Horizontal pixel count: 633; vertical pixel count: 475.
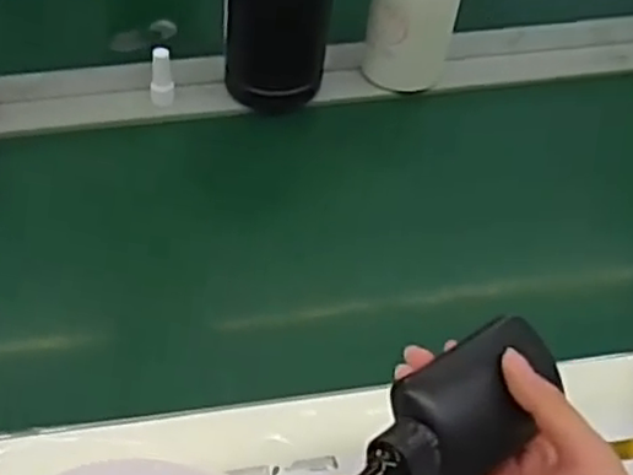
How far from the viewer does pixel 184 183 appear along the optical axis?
0.956 meters

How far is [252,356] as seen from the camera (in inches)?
45.85

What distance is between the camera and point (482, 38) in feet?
2.720

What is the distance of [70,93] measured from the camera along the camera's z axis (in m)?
0.685

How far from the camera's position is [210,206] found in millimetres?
1018

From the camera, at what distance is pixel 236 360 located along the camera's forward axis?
1146mm

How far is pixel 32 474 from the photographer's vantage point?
1.452 feet

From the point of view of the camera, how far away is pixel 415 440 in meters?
0.340

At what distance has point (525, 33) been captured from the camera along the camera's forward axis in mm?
831
